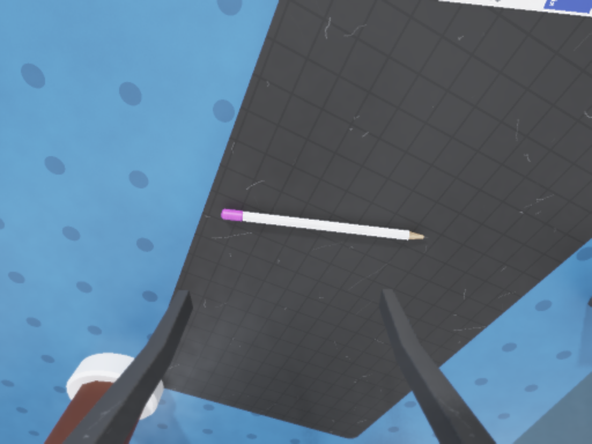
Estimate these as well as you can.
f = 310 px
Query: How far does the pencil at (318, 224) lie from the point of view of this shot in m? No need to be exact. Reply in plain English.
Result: 0.21 m from the camera.
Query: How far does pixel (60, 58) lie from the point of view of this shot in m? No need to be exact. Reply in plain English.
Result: 0.17 m from the camera.
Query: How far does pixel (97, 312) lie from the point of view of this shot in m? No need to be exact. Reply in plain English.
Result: 0.28 m from the camera.
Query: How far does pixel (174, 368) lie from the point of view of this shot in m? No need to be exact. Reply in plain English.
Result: 0.31 m from the camera.
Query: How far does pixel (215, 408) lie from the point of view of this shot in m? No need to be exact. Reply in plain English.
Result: 0.35 m from the camera.
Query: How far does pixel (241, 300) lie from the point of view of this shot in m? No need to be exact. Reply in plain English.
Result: 0.26 m from the camera.
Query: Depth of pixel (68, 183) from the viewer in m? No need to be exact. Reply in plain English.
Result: It's about 0.21 m away.
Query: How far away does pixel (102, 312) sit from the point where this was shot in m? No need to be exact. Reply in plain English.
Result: It's about 0.28 m away.
